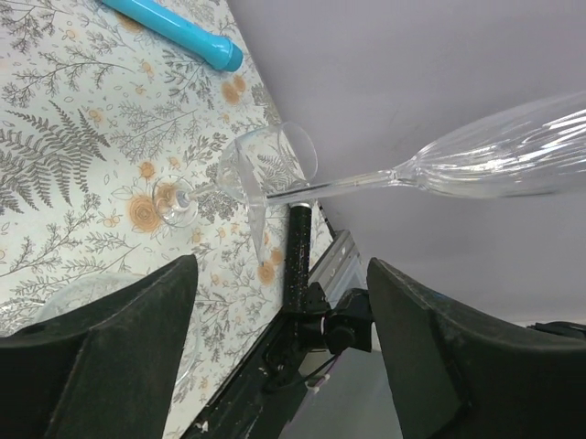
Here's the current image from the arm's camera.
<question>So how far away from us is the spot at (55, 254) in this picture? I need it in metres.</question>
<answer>0.339</answer>
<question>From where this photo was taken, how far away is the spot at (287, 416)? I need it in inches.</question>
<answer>21.2</answer>
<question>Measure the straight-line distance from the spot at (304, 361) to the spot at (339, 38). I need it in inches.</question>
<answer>22.2</answer>
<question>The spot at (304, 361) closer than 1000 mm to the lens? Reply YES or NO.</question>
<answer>YES</answer>
